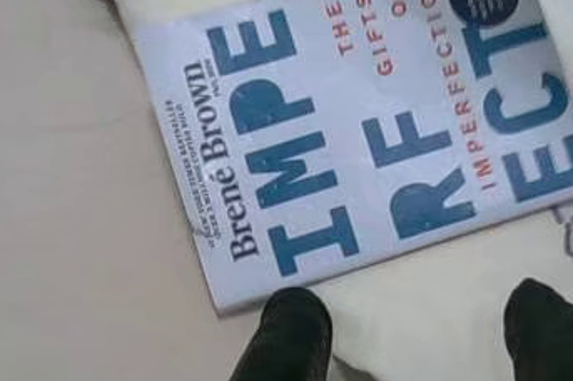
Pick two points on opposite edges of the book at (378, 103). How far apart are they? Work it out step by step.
Real span ≈ 18.9 cm
Edges: (173, 172), (554, 45)
Span in the image = √((554 − 173)² + (172 − 45)²) = 402 px
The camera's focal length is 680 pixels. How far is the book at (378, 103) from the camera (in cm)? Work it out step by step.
Distance = focal length × real span / span in the image = 680 × 18.9 / 402 = 32.0 cm
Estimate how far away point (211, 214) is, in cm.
32.6
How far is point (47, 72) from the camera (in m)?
0.406
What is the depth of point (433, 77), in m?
0.331
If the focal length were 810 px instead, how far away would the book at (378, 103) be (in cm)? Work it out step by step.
Distance = focal length × real span / span in the image = 810 × 18.9 / 402 = 38.1 cm
